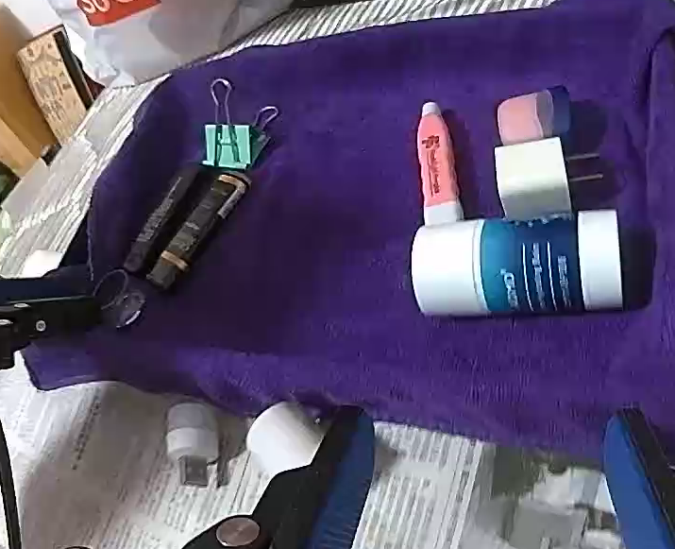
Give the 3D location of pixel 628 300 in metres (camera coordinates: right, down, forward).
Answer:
(0.106, 0.010, 0.195)

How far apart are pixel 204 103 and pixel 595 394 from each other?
0.327m

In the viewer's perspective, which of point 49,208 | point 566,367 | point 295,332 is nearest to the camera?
point 566,367

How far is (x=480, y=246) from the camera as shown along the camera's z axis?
0.199m

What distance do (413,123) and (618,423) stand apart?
9.14 inches

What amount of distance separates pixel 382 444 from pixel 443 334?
0.164ft

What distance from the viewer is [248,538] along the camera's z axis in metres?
0.081

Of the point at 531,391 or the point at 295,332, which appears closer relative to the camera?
the point at 531,391

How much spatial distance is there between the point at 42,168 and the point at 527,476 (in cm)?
84.0

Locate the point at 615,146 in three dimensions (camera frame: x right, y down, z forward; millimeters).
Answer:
(124, -59, 236)

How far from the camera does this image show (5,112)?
84.1 cm

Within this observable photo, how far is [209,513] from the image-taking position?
9.27 inches

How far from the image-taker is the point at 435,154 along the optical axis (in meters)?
0.266

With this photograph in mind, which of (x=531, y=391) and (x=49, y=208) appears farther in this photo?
(x=49, y=208)

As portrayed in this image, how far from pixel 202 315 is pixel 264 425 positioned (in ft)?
0.319

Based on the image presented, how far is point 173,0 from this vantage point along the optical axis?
1.330 feet

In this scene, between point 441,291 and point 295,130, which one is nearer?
point 441,291

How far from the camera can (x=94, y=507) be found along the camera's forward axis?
266mm

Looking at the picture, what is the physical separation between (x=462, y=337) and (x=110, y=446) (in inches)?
7.64

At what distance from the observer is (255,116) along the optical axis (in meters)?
0.372

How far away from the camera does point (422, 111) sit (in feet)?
0.963

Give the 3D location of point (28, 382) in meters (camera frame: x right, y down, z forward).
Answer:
(-0.210, 0.068, 0.344)

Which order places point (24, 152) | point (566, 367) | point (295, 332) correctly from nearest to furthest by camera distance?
1. point (566, 367)
2. point (295, 332)
3. point (24, 152)
